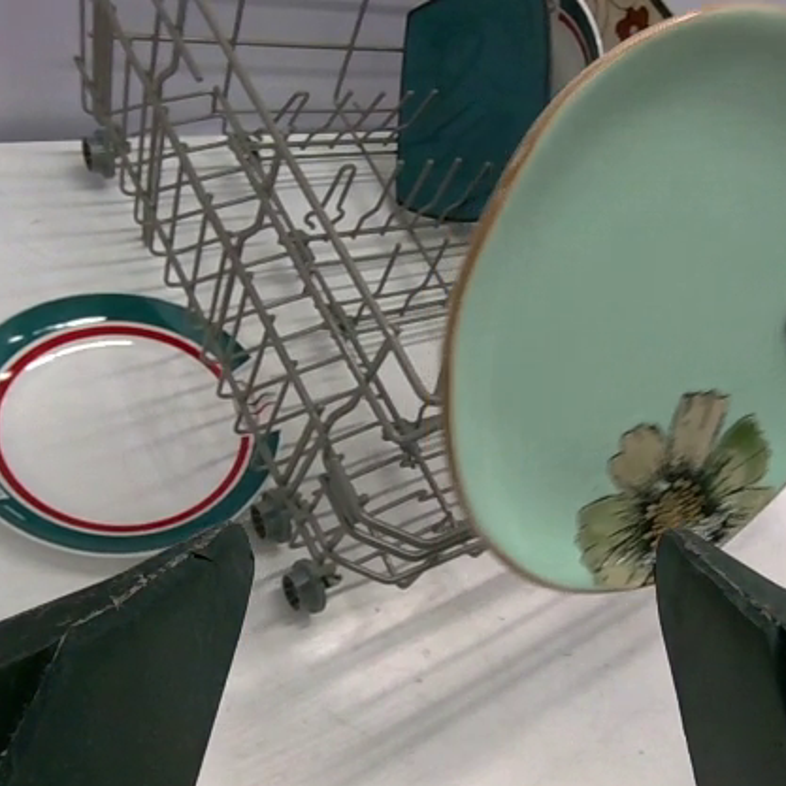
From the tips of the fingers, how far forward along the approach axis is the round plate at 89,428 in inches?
About 9.4 in
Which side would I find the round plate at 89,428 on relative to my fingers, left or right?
Left
